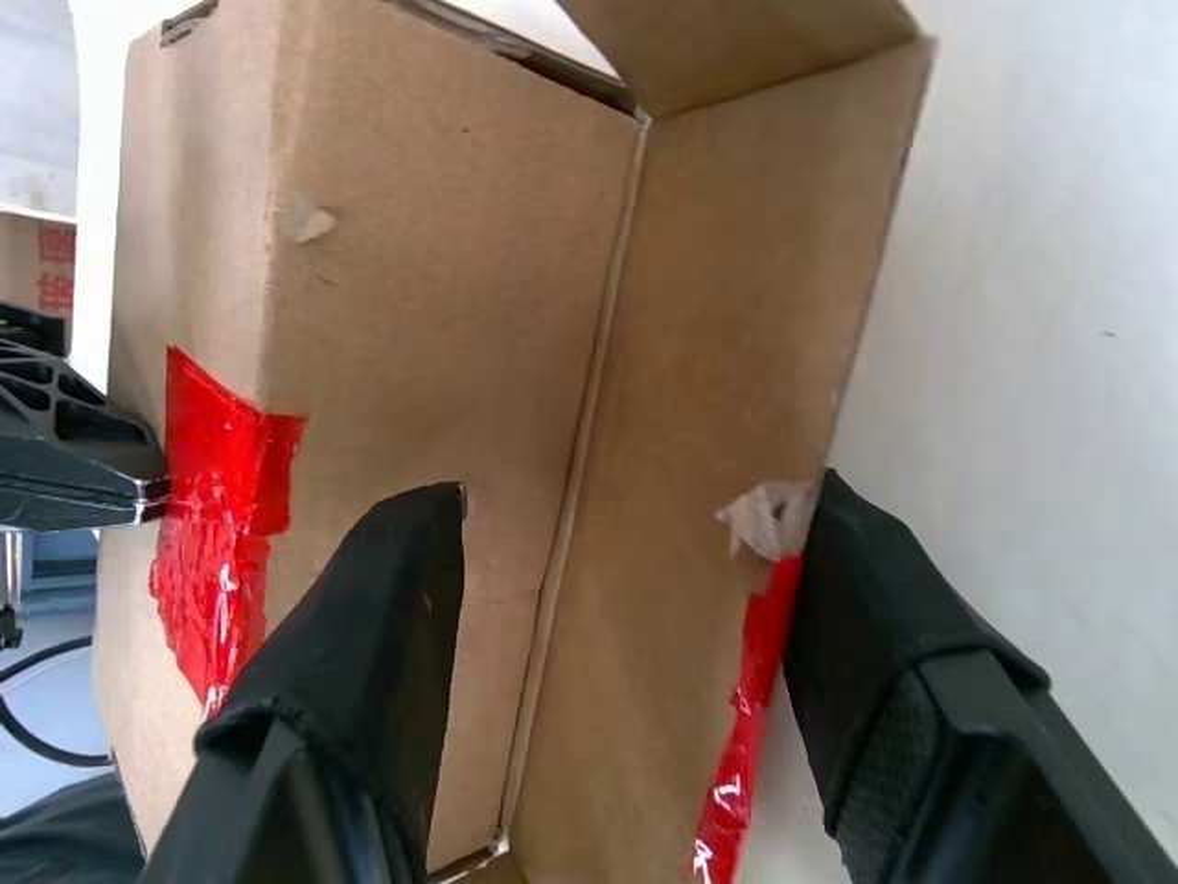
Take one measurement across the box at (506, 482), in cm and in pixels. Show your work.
Physical size ≈ 13.9 cm
Endpoints: (488, 845), (529, 45)
Size in the image = sqrt((529 - 488)^2 + (845 - 45)^2) = 801 px
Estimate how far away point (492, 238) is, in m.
0.102
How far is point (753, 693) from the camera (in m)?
0.080
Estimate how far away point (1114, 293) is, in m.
0.083
